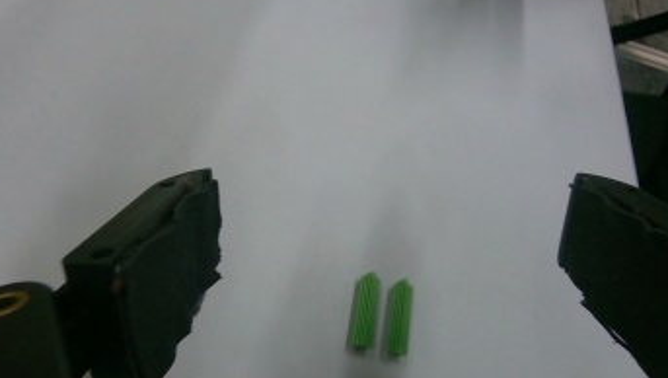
Input: Checking: how far is point <413, 191> from my camera right now? Answer in m.
Output: The camera is 0.175 m from point <413, 191>.
Input: Camera distance of point <456, 193>? Answer in m.
Output: It's 0.178 m away.
Input: How far away from the viewer does point <435, 8> sit? Answer in m.
Output: It's about 0.230 m away.
Input: how far away is point <501, 186> from the camera in this shot
Answer in m.
Output: Looks like 0.183 m.
